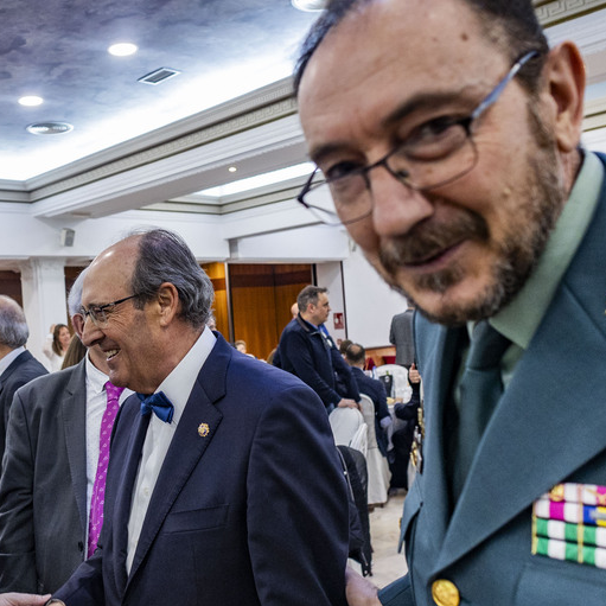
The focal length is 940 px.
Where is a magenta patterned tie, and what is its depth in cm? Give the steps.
Location: (102, 469)
Opposite edges: (89, 556), (113, 386)
Size in the image = sqrt((113 - 89)^2 + (556 - 386)^2) = 172 px
Real size: about 37.8 cm
Distance = focal length * real size / size in the image = 940 * 37.8 / 172 = 206.6 cm
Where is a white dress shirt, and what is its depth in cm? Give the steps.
Location: (164, 434)
Opposite edges: (127, 574), (202, 332)
Size in the image = sqrt((202 - 127)^2 + (574 - 332)^2) = 253 px
Real size: about 42.5 cm
Distance = focal length * real size / size in the image = 940 * 42.5 / 253 = 157.9 cm
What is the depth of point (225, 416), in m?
1.439
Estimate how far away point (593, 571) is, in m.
0.824
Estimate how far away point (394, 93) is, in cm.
84.1
